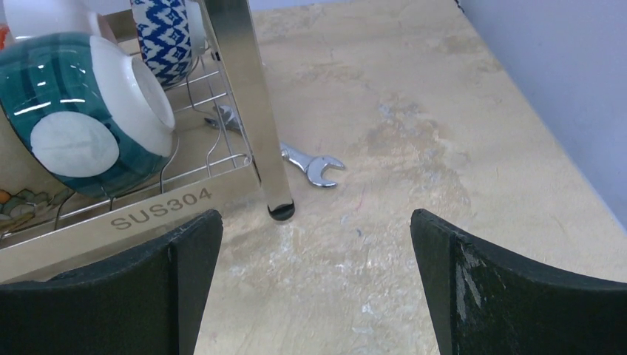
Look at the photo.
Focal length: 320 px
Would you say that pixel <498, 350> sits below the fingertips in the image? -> Yes.
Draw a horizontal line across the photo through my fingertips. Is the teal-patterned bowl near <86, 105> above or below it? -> The teal-patterned bowl near <86, 105> appears above the fingertips in the photo.
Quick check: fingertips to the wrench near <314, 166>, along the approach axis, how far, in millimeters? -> Looks like 119 mm.
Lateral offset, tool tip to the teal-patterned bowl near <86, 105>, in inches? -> 5.3 in left or so.
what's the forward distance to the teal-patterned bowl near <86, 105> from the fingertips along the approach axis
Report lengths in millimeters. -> About 70 mm, forward only.
